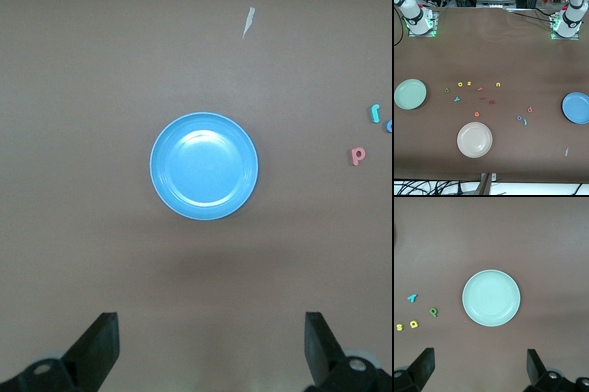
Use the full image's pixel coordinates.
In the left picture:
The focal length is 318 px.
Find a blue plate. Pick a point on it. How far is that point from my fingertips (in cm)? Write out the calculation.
Where the fingertips would meet: pixel (213, 319), depth ≈ 16.4 cm
Blue plate: pixel (204, 166), depth ≈ 59.9 cm
Forward = object depth − fingertip depth = 59.9 − 16.4 = 43.5 cm
Right of the fingertips ≈ -4.3 cm
Down from the fingertips ≈ -12.5 cm
Straight-line distance = √(forward² + right² + down²) = √(43.5² + (-4.3)² + (-12.5)²) = 45.5 cm
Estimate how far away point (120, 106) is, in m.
0.582
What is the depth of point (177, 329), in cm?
66.3
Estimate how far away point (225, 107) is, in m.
0.586
